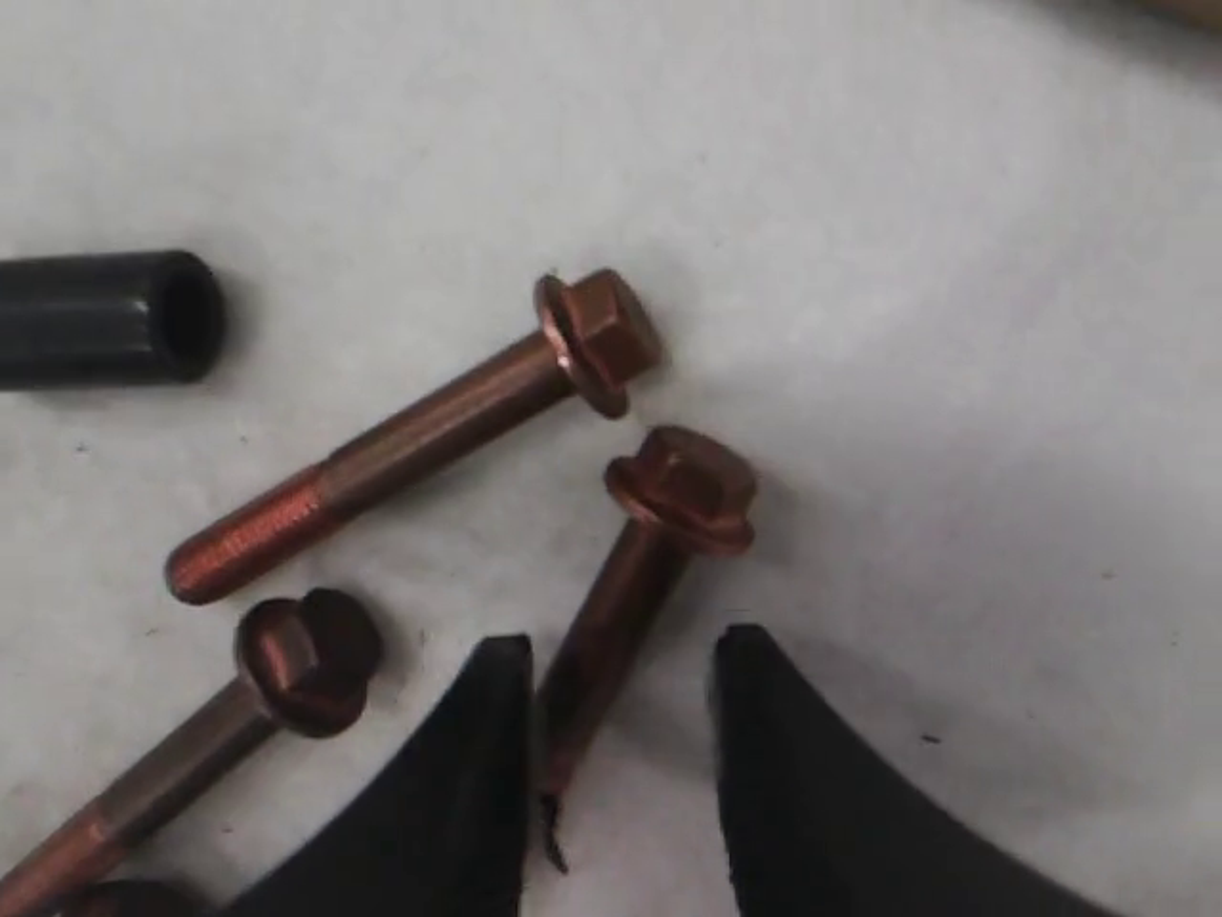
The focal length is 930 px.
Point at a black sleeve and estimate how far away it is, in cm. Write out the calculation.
Position in the image: (105, 316)
Edge pixels: (109, 255), (115, 385)
Apparent size = √((115 − 109)² + (385 − 255)²) = 130 px
Physical size ≈ 1.6 cm
Distance from the camera = focal length × physical size ÷ apparent size = 930 × 1.6 ÷ 130 = 11.4 cm
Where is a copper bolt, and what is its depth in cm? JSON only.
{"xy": [682, 490], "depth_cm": 11.3}
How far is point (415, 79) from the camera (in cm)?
11.6
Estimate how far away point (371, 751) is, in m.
0.131
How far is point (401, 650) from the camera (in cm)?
12.8
